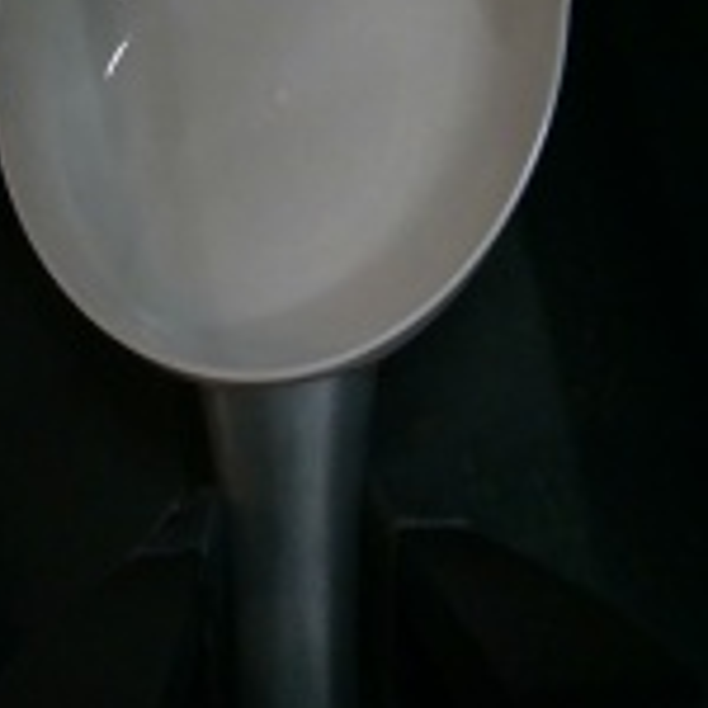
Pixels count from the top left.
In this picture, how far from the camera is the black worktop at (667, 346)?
179 mm.
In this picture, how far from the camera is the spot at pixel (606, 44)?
195 mm.
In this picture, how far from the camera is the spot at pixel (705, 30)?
197 mm.
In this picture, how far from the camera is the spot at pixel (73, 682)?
76 mm.
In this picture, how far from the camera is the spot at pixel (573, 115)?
190 mm.
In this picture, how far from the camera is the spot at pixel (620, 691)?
76 mm.
